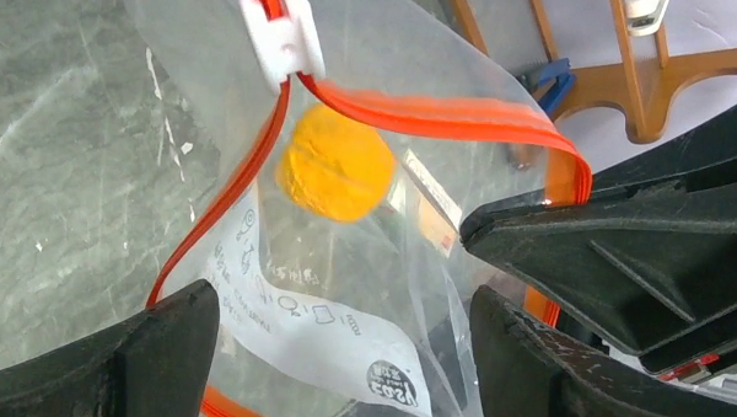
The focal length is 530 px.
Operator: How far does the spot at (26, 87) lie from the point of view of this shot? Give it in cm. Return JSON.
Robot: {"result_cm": 27.2}
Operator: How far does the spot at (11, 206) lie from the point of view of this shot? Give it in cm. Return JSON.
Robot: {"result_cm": 26.8}
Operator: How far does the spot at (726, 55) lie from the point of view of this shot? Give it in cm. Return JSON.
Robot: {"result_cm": 62.5}
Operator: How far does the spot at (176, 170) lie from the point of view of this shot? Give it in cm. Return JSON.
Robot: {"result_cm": 33.8}
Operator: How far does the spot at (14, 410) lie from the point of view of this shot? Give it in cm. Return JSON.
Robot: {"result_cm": 6.2}
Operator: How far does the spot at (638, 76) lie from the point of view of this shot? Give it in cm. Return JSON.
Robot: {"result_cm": 58.4}
